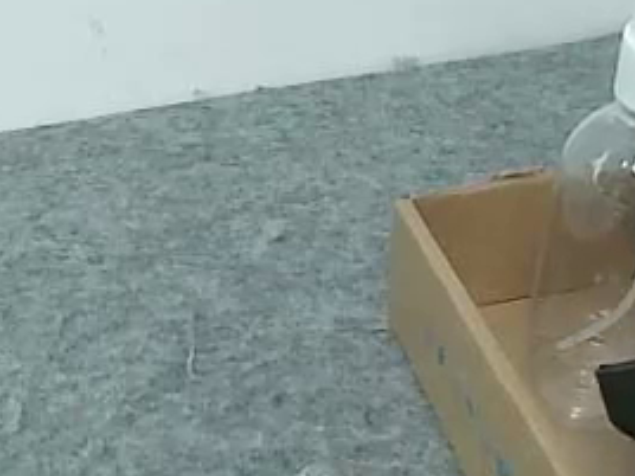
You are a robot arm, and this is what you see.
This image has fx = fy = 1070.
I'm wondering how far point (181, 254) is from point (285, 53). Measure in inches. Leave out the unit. 5.6
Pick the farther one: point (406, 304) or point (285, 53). point (285, 53)
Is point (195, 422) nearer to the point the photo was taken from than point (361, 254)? Yes.
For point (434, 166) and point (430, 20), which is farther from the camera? point (430, 20)
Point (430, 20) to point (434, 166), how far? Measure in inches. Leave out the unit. 4.1
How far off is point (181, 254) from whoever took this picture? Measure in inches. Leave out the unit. 16.0
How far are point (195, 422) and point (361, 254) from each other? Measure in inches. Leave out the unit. 3.9
